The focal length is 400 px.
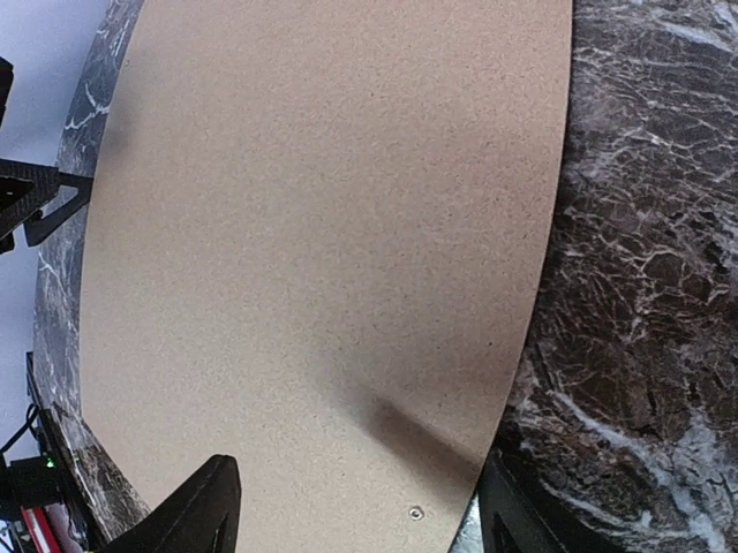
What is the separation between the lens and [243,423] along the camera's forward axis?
14.6 centimetres

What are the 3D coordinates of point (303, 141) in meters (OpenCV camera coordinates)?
(-0.019, -0.048, 0.132)

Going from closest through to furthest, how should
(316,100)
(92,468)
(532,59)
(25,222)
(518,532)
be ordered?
(518,532) < (532,59) < (316,100) < (25,222) < (92,468)

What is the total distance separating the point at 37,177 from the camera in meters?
0.172

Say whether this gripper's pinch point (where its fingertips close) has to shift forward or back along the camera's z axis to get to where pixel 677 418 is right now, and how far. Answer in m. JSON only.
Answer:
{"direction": "back", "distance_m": 0.024}

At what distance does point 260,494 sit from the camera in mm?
141

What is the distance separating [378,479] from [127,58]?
33.1cm

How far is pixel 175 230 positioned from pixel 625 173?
0.593 ft

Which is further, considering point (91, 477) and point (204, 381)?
point (91, 477)

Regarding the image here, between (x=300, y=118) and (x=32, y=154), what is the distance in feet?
1.495

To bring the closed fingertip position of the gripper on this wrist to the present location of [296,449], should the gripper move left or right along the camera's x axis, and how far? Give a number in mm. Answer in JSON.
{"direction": "left", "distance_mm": 22}

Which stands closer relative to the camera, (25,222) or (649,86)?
(649,86)

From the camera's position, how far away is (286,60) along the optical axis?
0.139 meters

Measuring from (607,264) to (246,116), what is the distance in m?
0.141

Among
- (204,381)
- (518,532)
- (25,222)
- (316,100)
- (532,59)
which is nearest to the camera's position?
(518,532)

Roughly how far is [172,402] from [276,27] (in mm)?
183

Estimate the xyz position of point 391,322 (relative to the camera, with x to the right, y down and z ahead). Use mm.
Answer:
(9, 13, 112)

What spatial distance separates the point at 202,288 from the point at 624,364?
0.510 ft

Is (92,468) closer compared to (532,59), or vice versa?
(532,59)

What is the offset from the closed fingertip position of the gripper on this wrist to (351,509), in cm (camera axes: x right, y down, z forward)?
(-0.3, 2.6, 2.4)

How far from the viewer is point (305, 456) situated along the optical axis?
12.8 centimetres

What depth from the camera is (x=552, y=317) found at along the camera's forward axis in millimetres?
89

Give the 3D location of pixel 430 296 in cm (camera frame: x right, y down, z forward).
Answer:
(2.0, 0.5, 10.6)

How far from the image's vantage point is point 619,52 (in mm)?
77

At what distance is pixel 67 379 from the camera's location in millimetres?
304

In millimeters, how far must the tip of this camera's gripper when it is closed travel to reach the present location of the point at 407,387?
29

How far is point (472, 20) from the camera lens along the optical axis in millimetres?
99
